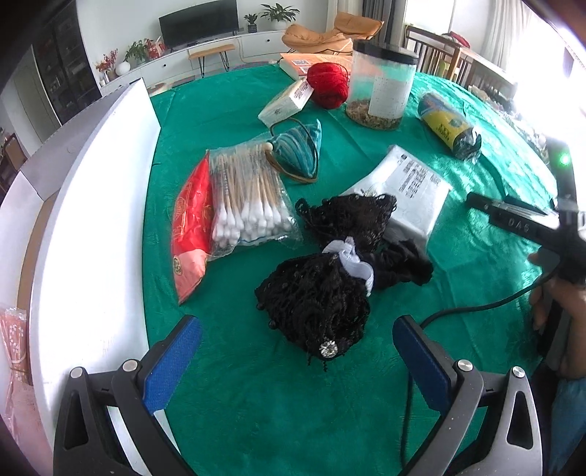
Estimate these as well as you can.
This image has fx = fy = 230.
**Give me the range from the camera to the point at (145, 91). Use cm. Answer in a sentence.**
I'd estimate 20.5 centimetres.

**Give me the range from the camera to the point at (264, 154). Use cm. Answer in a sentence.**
I'd estimate 18.9 centimetres.

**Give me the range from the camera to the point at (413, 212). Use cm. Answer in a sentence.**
I'd estimate 16.5 centimetres.

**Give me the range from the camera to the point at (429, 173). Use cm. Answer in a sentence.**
I'd estimate 19.4 centimetres.

